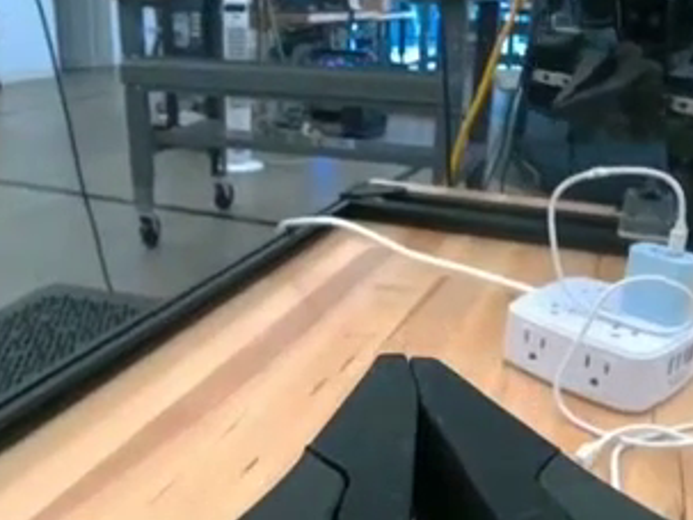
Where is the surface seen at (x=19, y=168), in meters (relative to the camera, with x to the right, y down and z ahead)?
(-1.688, -0.472, 3.810)

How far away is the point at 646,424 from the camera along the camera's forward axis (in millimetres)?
451

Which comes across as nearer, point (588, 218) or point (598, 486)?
point (598, 486)

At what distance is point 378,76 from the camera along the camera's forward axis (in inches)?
95.82

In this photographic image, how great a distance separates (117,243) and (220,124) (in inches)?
26.44

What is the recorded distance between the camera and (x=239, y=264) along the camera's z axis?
0.646 metres

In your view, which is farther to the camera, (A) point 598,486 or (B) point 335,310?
(B) point 335,310

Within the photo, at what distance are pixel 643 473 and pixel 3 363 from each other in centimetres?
69.2

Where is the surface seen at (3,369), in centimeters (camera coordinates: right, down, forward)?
(-37.8, 12.1, 81.0)

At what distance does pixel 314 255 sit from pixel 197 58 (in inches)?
94.96

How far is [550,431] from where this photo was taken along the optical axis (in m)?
0.441

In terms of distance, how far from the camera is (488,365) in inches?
20.34

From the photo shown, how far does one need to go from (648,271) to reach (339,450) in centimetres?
48.6

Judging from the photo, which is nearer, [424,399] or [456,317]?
[424,399]

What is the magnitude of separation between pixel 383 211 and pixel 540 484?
2.492 feet

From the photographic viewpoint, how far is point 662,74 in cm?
54.5

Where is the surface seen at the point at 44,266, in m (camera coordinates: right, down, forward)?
(-1.135, 0.026, 2.776)

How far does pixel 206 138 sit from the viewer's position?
3086mm

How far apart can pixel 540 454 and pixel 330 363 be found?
0.448m

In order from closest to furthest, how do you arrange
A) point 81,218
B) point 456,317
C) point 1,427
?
point 1,427 < point 456,317 < point 81,218

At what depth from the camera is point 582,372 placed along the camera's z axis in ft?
1.538

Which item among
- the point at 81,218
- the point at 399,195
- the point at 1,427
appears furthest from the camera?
the point at 81,218

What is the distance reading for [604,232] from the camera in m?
0.747
